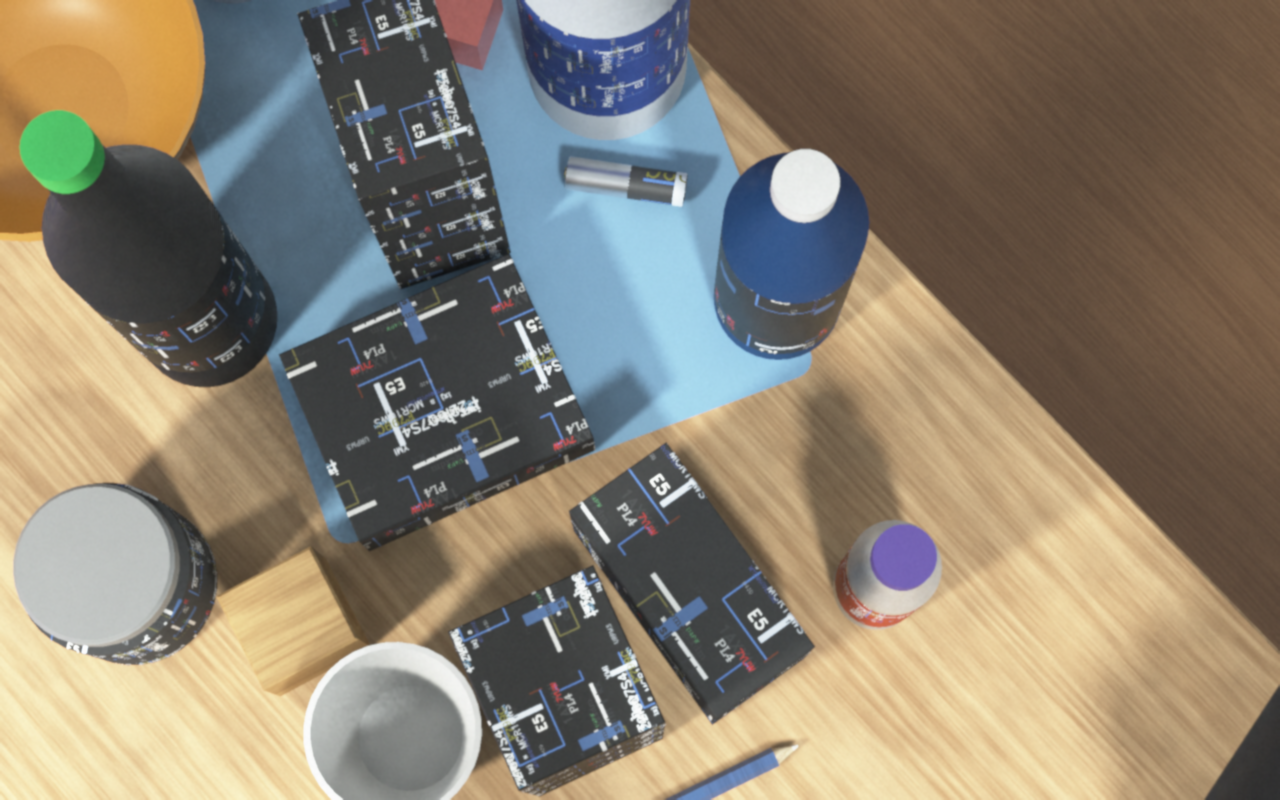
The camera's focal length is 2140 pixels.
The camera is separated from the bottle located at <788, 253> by 98.7 cm.
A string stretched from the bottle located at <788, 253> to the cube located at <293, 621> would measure 31.3 cm.
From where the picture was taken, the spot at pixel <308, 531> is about 113.7 cm away.
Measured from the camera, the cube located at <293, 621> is 107.4 cm away.
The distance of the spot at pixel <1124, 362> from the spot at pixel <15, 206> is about 99.9 cm.
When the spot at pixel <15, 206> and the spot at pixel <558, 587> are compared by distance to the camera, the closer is the spot at pixel <558, 587>.
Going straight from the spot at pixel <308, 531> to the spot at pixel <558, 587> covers 24.0 cm.
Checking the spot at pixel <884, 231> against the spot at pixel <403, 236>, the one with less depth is the spot at pixel <403, 236>.
